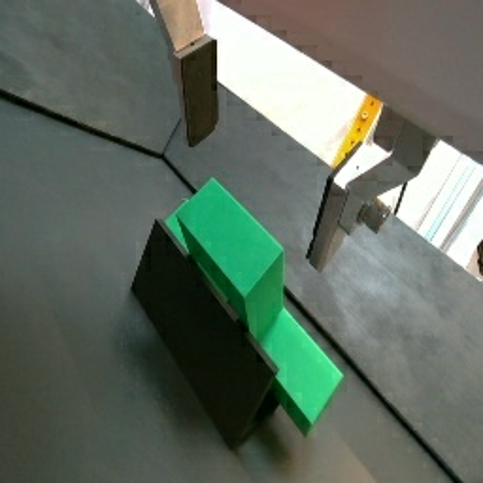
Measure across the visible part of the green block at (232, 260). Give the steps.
Physical size: about 4.5 cm
Opposite edges: (209, 279), (269, 232)
Size in the image = sqrt((269 - 209)^2 + (279 - 232)^2) = 76 px
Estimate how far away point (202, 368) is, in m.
0.189
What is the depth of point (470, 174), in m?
0.451
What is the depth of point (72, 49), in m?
0.415
